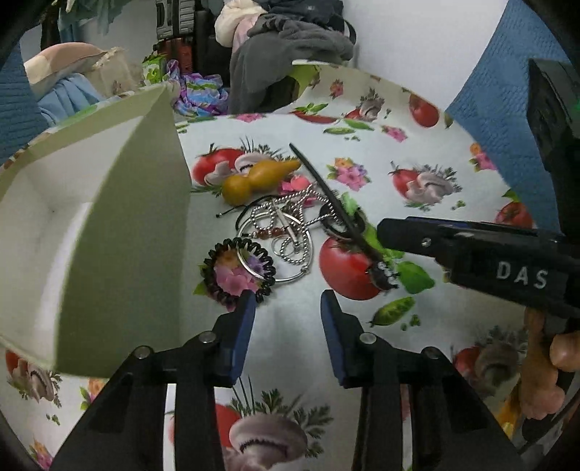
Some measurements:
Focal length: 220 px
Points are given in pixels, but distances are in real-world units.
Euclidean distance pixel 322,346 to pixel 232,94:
86 cm
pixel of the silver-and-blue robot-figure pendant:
no silver-and-blue robot-figure pendant in this image
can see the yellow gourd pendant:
true
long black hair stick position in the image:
349,225
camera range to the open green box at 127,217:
8 cm
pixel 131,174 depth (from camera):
8 cm
